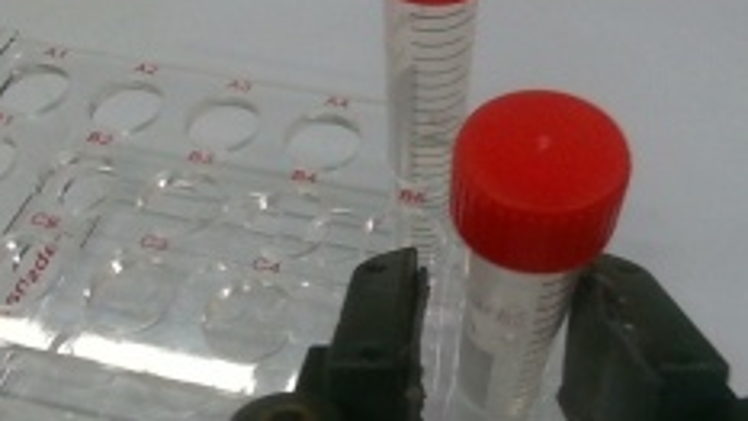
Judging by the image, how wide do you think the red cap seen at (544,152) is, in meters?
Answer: 0.016 m.
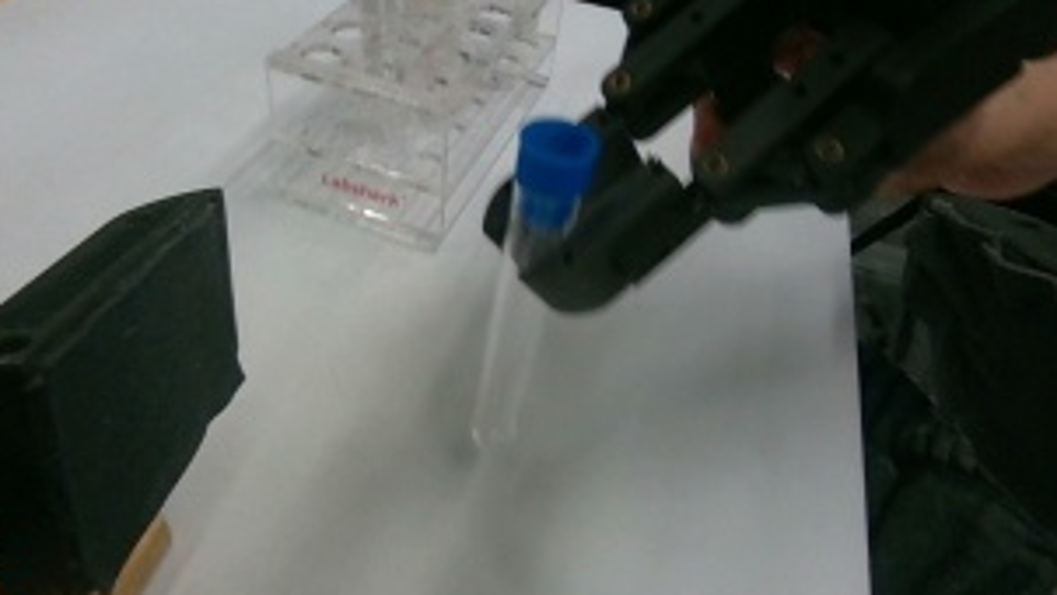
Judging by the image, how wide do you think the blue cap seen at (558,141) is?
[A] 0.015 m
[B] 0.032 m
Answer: A
